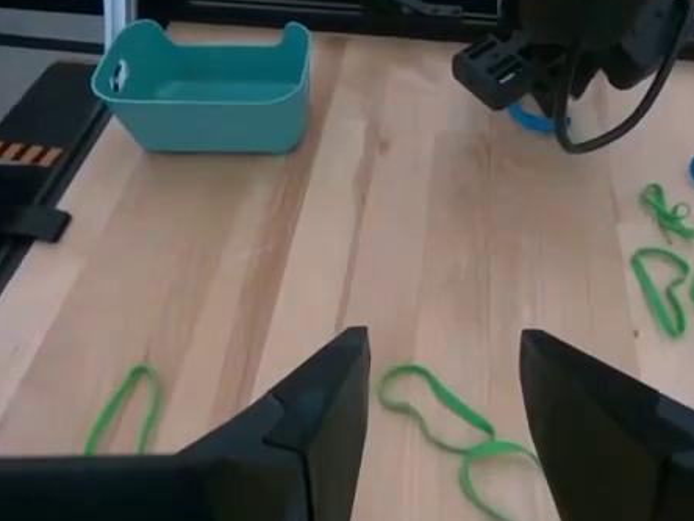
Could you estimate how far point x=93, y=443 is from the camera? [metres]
0.294 metres.
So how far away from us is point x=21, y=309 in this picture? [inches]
13.8 inches.
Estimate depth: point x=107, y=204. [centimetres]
39.7 centimetres.
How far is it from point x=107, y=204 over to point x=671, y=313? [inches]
16.1 inches.
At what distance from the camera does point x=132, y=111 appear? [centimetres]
37.9 centimetres.
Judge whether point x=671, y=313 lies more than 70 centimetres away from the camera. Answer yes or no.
No.
